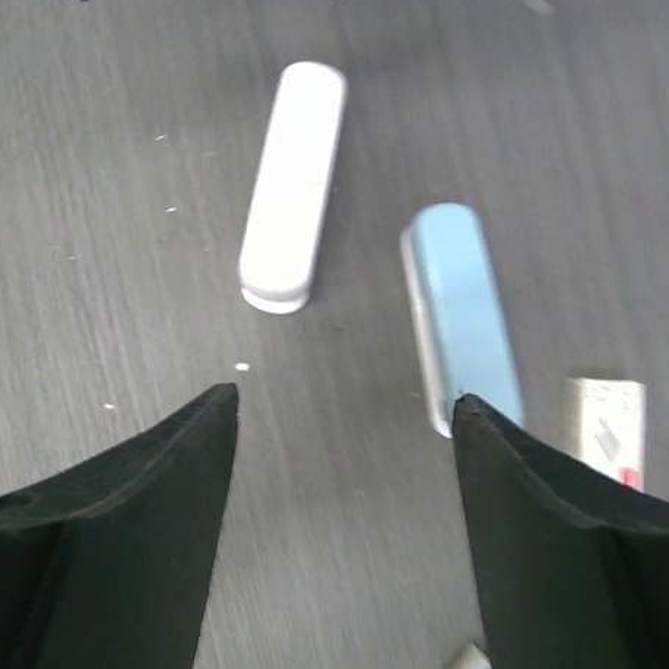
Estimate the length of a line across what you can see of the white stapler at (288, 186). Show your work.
Real size ~ 2.9 cm
Edge pixels: (256, 180), (329, 194)
Size in the image = sqrt((329 - 256)**2 + (194 - 180)**2) = 74 px
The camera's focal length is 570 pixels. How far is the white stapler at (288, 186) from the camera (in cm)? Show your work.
Depth = focal length * real size / size in the image = 570 * 2.9 / 74 = 22.3 cm
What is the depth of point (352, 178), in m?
0.278
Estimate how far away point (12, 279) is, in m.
0.256
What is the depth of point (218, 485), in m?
0.127
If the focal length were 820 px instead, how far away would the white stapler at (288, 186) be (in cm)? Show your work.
Depth = focal length * real size / size in the image = 820 * 2.9 / 74 = 32.1 cm
